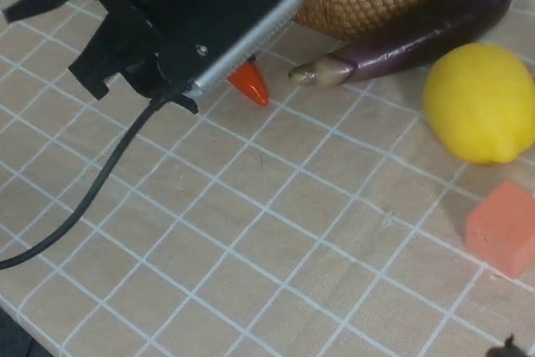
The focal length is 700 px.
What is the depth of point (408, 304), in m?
0.426
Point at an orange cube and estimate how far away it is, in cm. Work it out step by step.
Position in the image: (510, 228)
Endpoints: (487, 262), (531, 193)
Size in pixels = sqrt((531 - 487)^2 + (262 - 193)^2) = 82 px
Physical size ≈ 4.8 cm
Depth = focal length * physical size / size in pixels = 700 * 4.8 / 82 = 41.0 cm
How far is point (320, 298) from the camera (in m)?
0.441
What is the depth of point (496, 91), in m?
0.421
